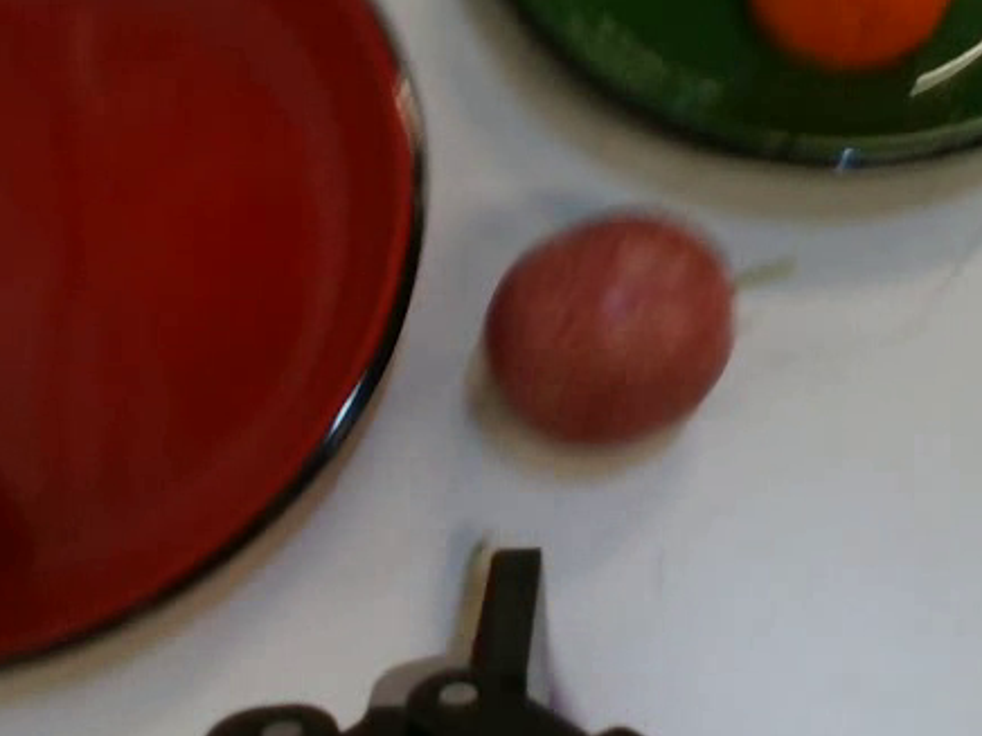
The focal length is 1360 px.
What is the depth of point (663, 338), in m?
0.340
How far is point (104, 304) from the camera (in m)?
0.388
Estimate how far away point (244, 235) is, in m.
0.394
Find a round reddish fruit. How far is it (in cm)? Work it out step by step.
Position in the image: (609, 327)
Opposite edges: (485, 330), (735, 330)
Size in the image = 735 − 485 = 250 px
True size ≈ 6.5 cm
Depth = focal length × true size ÷ size in the image = 1360 × 6.5 ÷ 250 = 35.4 cm
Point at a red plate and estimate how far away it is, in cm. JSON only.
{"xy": [140, 212], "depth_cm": 39.8}
